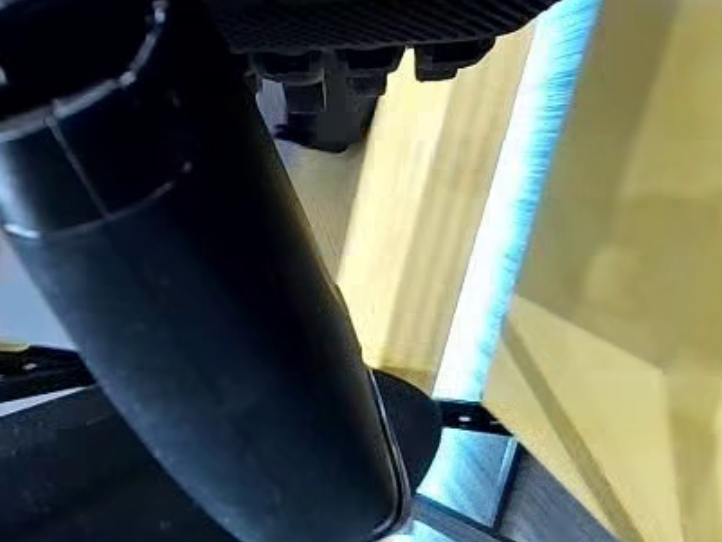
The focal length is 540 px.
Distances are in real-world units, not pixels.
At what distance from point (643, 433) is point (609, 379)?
0.072 meters

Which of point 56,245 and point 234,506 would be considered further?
point 234,506

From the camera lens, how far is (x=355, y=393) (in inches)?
3.49

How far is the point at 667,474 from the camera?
0.590 meters

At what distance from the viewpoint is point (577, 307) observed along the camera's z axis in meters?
0.741

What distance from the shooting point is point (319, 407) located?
82 millimetres

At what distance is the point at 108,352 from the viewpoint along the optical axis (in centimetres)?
6.8

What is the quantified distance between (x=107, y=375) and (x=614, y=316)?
69.4cm

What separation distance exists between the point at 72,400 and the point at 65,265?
0.569 ft

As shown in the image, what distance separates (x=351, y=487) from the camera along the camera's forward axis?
94mm

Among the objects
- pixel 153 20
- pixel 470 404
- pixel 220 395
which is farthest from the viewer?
pixel 470 404

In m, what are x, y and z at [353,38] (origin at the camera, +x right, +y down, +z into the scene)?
(-0.001, -0.035, 0.080)

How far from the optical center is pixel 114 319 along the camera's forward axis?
0.211ft

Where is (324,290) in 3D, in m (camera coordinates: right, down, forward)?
(-0.005, 0.003, 0.081)

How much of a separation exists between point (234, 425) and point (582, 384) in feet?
2.327

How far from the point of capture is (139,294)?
63mm

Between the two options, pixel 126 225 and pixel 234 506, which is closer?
pixel 126 225

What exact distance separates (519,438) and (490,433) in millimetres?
74

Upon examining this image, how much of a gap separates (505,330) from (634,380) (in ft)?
0.852

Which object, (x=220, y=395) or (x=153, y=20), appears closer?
(x=153, y=20)

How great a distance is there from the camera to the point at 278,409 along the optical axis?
0.256 feet

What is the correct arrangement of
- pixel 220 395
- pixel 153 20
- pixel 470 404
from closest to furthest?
pixel 153 20 < pixel 220 395 < pixel 470 404

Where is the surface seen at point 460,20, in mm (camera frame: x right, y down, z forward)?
(14, -36, 76)
